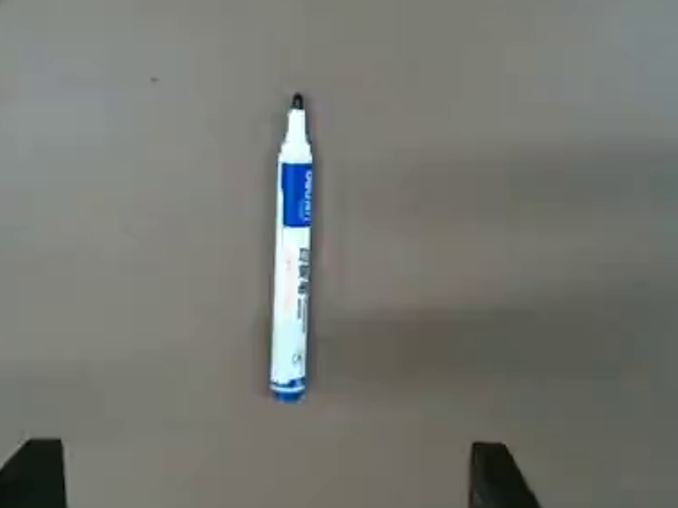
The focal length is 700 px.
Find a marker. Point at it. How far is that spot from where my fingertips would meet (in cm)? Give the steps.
Where the fingertips would meet: at (271, 453), depth ≈ 15.6 cm
Marker: at (295, 162), depth ≈ 30.5 cm
Forward = object depth - fingertip depth = 30.5 - 15.6 = 14.9 cm
Right of the fingertips ≈ 0.3 cm
Down from the fingertips ≈ -7.9 cm
Straight-line distance = sqrt(forward^2 + right^2 + down^2) = sqrt(14.9^2 + 0.3^2 + (-7.9)^2) = 16.9 cm
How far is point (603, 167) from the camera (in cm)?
31.0
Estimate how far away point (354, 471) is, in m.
0.33
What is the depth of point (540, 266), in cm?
31.6
